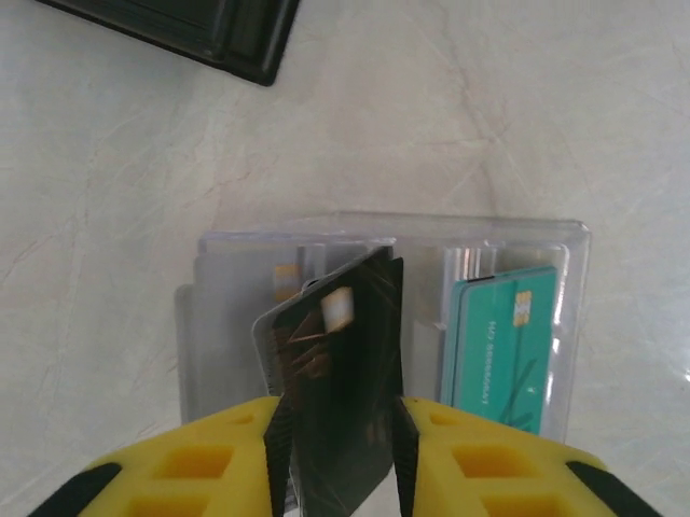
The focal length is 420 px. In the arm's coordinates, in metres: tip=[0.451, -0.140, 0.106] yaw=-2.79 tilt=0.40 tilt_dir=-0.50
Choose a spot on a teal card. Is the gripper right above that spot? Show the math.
Teal card: pixel (502, 346)
Going straight down, the gripper lands at: (375, 355)
Gap right in the picture ~ 0.037 m
Gap up in the picture ~ 0.002 m
Picture right, in the arm's axes = (cos(yaw), sin(yaw)) = (cos(-2.79), sin(-2.79)) = (-0.939, -0.344)
Picture up, in the arm's axes = (-sin(yaw), cos(yaw)) = (0.344, -0.939)
Move = gap right * picture right + gap up * picture up = 0.037 * (-0.939, -0.344) + 0.002 * (0.344, -0.939) = (-0.034, -0.015) m
Goal = tip + move = (0.451, -0.140) + (-0.034, -0.015) = (0.417, -0.155) m
Distance to move = sqrt((-0.034)**2 + (-0.015)**2) = 0.037 m
Lined up (within 0.02 m)? 0.037 >= 0.02, so no
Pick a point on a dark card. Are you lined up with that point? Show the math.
Dark card: pixel (339, 346)
Going straight down, the gripper lands at: (375, 355)
Gap right in the picture ~ -0.008 m
Gap up in the picture ~ 0.006 m
Picture right, in the arm's axes = (cos(yaw), sin(yaw)) = (cos(-2.79), sin(-2.79)) = (-0.939, -0.344)
Picture up, in the arm's axes = (-sin(yaw), cos(yaw)) = (0.344, -0.939)
Move = gap right * picture right + gap up * picture up = -0.008 * (-0.939, -0.344) + 0.006 * (0.344, -0.939) = (0.010, -0.003) m
Goal = tip + move = (0.451, -0.140) + (0.010, -0.003) = (0.461, -0.143) m
Distance to move = sqrt(0.010**2 + (-0.003)**2) = 0.010 m
Lined up (within 0.02 m)? 0.010 < 0.02, so yes
